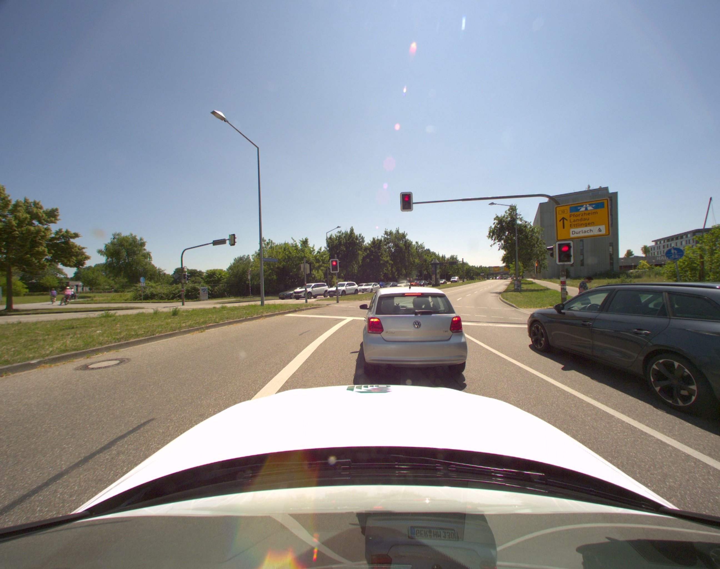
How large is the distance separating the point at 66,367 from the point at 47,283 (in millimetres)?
114153

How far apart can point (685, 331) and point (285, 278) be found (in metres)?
42.4

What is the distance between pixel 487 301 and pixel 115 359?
67.0 ft

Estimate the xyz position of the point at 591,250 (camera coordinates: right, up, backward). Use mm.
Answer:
(64249, 9002, -76311)

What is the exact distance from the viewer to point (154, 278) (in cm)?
5280

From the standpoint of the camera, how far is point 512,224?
35.0 metres

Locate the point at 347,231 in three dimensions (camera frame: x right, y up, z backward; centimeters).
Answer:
(-294, 847, -4450)

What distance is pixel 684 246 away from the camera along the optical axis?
14158mm

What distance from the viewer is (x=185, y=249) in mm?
25416

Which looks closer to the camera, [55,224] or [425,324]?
[425,324]

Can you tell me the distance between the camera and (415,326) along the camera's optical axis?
13.2 feet

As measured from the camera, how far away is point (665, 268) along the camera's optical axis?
14325mm

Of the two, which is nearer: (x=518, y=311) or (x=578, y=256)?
(x=518, y=311)

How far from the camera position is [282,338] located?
7.68 meters

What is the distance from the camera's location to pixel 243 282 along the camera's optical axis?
3694 centimetres

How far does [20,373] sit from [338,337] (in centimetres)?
616

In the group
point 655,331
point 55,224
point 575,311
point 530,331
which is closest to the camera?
point 655,331

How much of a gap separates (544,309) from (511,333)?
226 cm

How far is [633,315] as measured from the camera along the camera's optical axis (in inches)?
144

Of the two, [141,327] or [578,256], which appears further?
[578,256]

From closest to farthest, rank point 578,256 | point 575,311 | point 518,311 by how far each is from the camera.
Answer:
point 575,311
point 518,311
point 578,256

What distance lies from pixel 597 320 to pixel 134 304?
3645cm

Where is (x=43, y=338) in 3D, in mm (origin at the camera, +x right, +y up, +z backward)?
(-8473, -1444, -7097)
